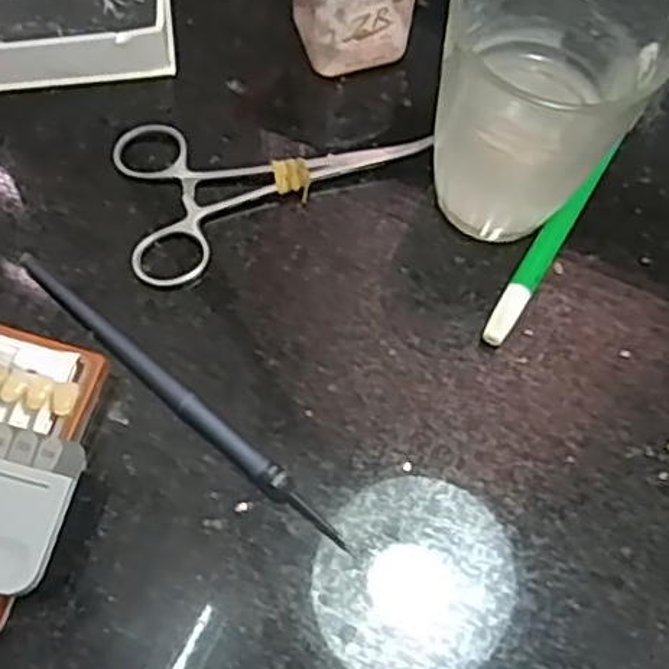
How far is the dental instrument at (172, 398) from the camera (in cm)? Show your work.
Opposite edges: (22, 254), (351, 552)
Physical span ≈ 15.4 cm
Span in the image = √((351 − 22)² + (552 − 254)²) = 444 px
Focal length ≈ 850 px
Depth = focal length × physical span ÷ span in the image = 850 × 15.4 ÷ 444 = 29.5 cm
